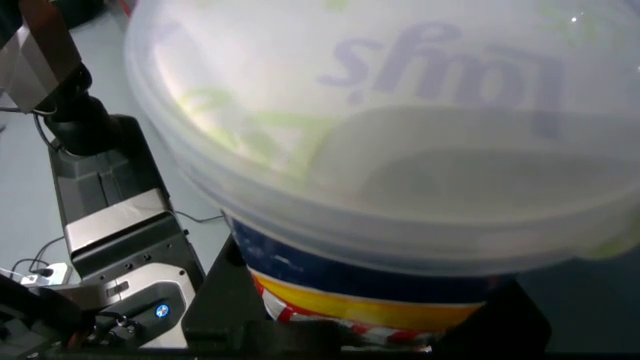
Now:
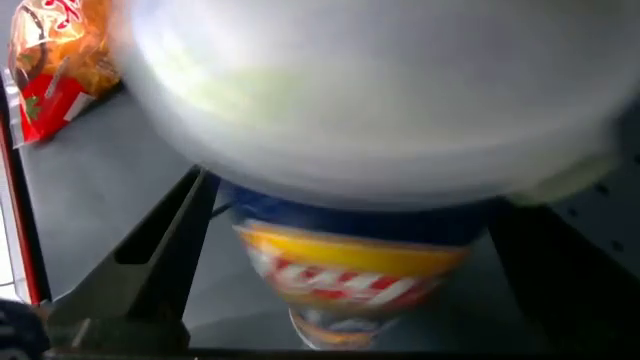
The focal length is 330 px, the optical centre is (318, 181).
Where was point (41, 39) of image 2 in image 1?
out of view
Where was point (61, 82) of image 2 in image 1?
out of view
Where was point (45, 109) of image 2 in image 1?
out of view
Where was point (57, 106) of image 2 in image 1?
out of view
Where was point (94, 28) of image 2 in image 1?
out of view
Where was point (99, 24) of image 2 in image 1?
out of view
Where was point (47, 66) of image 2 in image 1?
out of view
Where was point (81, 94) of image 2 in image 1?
out of view
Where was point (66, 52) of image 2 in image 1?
out of view
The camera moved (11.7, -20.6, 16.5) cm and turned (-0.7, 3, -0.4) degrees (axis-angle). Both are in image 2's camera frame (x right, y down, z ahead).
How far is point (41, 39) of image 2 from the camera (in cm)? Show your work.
Same point in image 1: out of view, so can't triangulate
Depth by eye ≈ 28.2 cm
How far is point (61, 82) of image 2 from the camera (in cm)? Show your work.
Same point in image 1: out of view, so can't triangulate
Depth by eye ≈ 30.1 cm
